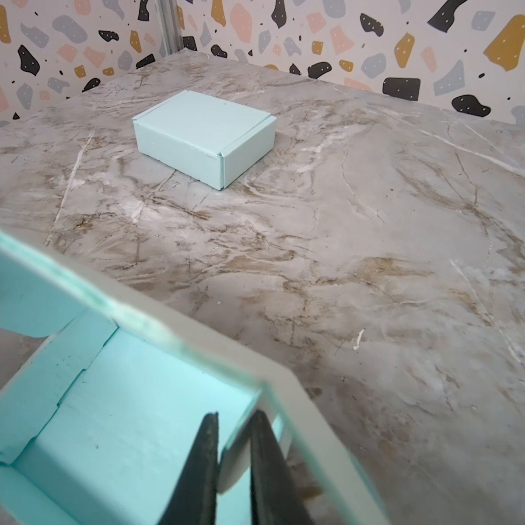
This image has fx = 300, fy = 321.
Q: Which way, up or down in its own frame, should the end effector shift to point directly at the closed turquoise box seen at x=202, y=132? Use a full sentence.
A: In the gripper's own frame, the vertical direction toward the closed turquoise box seen at x=202, y=132 is up.
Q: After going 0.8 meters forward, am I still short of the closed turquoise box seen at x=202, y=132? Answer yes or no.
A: No
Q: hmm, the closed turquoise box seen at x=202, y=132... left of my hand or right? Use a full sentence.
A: Horizontally, the closed turquoise box seen at x=202, y=132 is offset from the gripper to the left.
